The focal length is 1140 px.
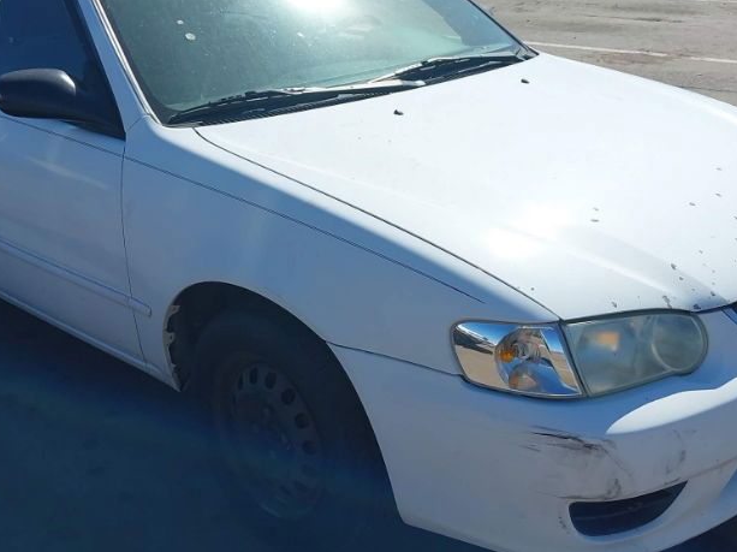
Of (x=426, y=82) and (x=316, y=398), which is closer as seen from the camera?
(x=316, y=398)

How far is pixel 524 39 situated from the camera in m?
11.6

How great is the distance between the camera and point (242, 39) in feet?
11.6

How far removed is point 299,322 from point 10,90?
1201 millimetres

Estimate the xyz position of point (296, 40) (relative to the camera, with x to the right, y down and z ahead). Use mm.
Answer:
(-232, -757, 3636)

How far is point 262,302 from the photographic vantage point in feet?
9.72

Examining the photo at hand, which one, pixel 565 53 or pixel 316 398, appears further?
pixel 565 53

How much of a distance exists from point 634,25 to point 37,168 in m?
9.62

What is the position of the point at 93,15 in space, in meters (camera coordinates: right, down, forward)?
(-0.84, -0.80, 3.44)

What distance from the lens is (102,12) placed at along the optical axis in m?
3.45

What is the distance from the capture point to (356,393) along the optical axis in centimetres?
275

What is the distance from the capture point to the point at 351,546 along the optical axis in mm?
3111

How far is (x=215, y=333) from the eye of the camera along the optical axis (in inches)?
121

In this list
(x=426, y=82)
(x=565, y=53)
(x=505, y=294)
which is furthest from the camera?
(x=565, y=53)

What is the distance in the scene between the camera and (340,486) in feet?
9.56

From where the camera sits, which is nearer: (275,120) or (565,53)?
(275,120)

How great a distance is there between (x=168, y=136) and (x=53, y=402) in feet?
4.74

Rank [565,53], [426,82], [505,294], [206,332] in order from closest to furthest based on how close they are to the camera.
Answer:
[505,294], [206,332], [426,82], [565,53]

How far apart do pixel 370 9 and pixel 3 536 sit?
2101 millimetres

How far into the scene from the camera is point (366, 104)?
3.45 meters

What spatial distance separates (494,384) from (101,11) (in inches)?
70.1

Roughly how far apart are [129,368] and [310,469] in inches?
62.8

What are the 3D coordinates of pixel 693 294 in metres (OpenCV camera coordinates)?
(0.74, 0.04, 2.63)
